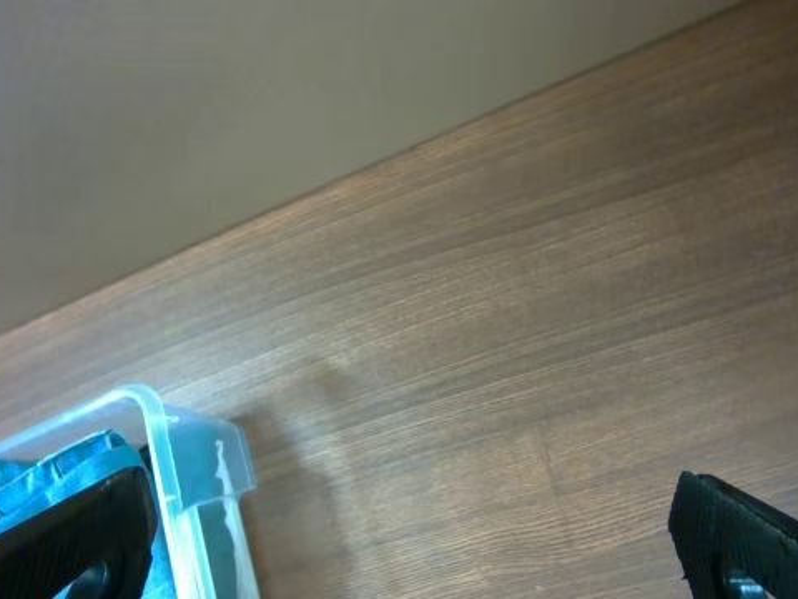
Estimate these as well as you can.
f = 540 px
How far forward along the gripper's pointing direction does the blue cloth at 22,488 sit relative to the gripper's fingertips? Measure in mm. Leave out the unit. 223
Tell me the sideways offset of the container at 195,443 relative to the end effector. Measure in mm. left by 179
State the lateral offset of the blue cloth at 22,488 with respect to the gripper tips. Measure in mm. left by 296
